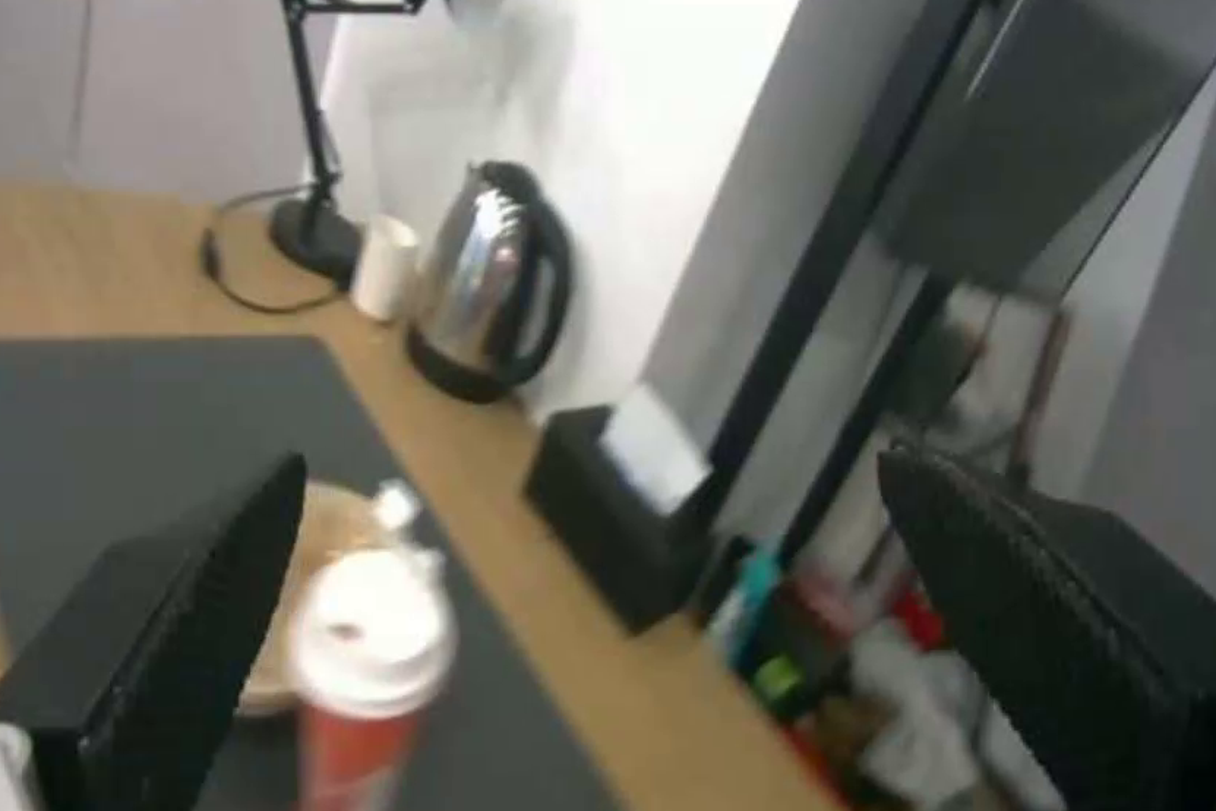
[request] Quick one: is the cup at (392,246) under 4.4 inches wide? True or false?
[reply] true
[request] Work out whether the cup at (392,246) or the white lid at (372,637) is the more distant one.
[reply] The cup, it's more distant.
